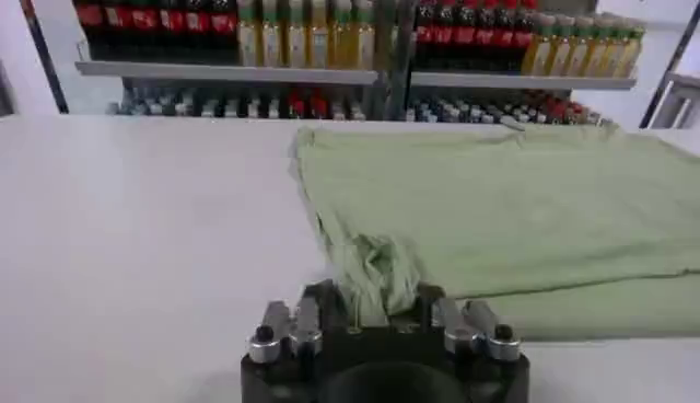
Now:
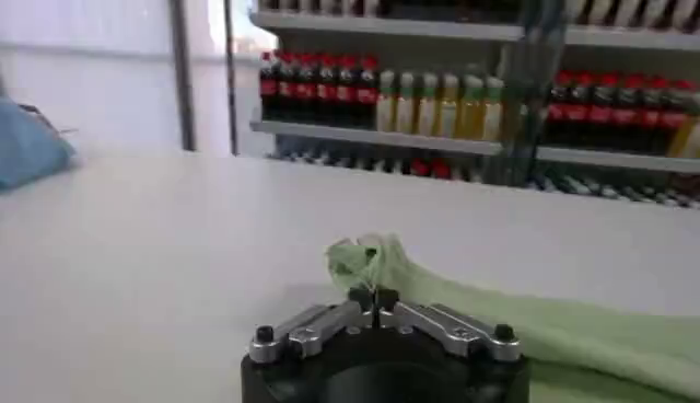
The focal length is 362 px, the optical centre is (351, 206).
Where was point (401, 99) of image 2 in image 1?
[266, 26]
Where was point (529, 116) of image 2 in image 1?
[401, 41]
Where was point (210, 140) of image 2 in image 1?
[33, 90]
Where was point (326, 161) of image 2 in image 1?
[190, 106]
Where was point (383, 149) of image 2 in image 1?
[255, 86]
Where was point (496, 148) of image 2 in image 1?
[372, 77]
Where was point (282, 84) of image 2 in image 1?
[110, 11]
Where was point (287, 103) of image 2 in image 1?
[122, 36]
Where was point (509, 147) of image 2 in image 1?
[384, 75]
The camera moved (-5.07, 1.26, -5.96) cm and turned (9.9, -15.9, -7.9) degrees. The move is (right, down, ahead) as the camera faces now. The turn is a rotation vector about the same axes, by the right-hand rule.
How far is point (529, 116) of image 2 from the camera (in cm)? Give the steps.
In image 1: (401, 41)
Lens distortion: small
With the camera's turn undone = (401, 41) rotated by (-9.9, 15.9, 7.9) degrees = (523, 117)
Shift in x = 523 - 529 = -6 px, too small to triangulate
Depth: about 109.6 cm
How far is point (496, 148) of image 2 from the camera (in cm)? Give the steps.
In image 1: (372, 77)
Lens distortion: small
With the camera's turn undone = (372, 77) rotated by (-9.9, 15.9, 7.9) degrees = (488, 150)
Shift in x = 488 - 496 = -8 px, too small to triangulate
Depth: about 120.8 cm
